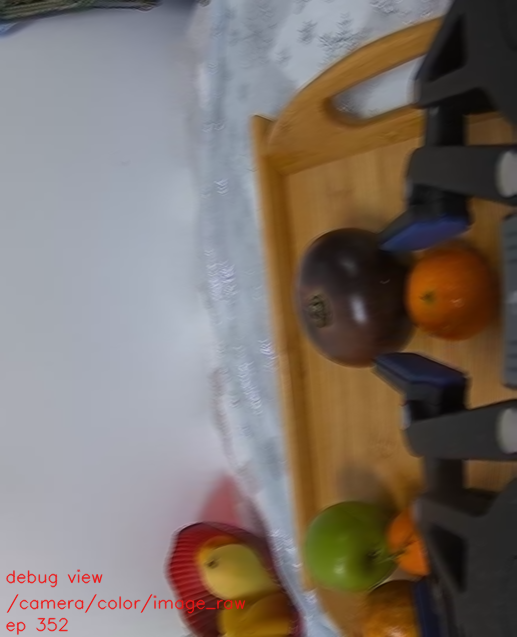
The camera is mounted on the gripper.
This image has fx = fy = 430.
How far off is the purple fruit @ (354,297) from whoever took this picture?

18.3cm

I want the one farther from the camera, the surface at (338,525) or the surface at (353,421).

the surface at (353,421)

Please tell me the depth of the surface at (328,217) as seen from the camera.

25.4cm

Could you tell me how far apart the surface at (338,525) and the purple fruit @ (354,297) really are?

13.6cm

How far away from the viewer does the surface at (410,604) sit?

19.8cm

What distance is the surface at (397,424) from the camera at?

23.1cm

